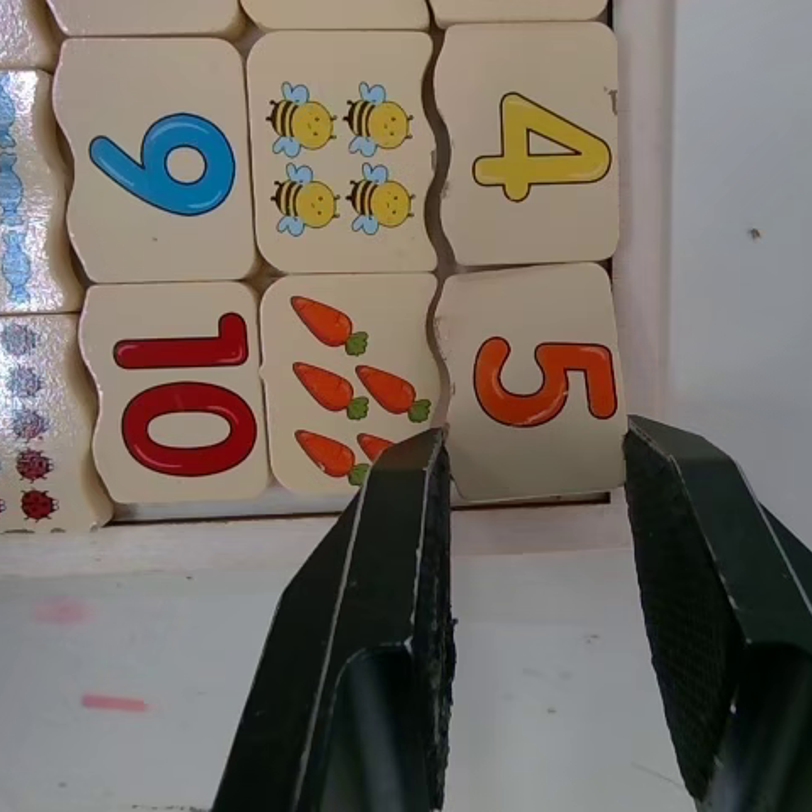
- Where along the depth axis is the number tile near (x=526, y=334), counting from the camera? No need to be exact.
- It's about 10 cm away.
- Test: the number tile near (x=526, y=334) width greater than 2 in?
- No
